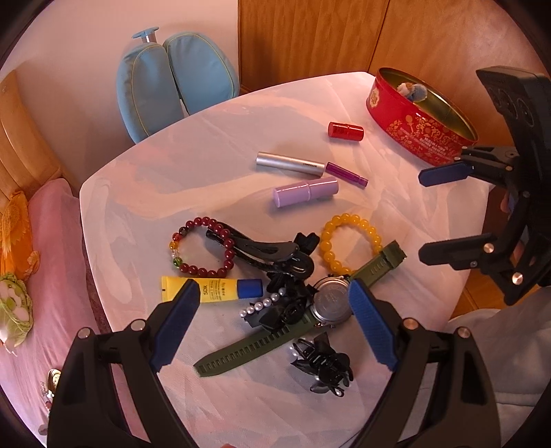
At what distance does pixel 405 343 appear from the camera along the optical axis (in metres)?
0.06

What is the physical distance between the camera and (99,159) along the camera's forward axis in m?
0.78

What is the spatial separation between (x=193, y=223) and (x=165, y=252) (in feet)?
0.14

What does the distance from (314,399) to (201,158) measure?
1.023 feet

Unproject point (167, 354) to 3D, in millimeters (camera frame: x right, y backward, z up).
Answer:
(-44, -67, -53)

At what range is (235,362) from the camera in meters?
0.16

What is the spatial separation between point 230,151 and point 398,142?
295mm

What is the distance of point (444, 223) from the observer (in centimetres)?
24.3

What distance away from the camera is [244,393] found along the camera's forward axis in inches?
5.76

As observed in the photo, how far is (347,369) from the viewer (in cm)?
13.6

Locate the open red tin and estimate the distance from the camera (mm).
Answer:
(420,119), 250 mm

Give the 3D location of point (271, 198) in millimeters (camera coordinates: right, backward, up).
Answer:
(-2, -242, 32)

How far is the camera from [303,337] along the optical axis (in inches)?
6.82

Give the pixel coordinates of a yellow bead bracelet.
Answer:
[350, 241]

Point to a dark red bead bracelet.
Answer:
[203,246]

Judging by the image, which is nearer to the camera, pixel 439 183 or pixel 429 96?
pixel 439 183

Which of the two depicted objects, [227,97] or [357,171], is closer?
[357,171]

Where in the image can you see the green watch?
(331,303)

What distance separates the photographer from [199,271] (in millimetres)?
191

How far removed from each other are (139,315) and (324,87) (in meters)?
0.53

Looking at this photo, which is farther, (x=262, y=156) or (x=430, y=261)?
(x=262, y=156)
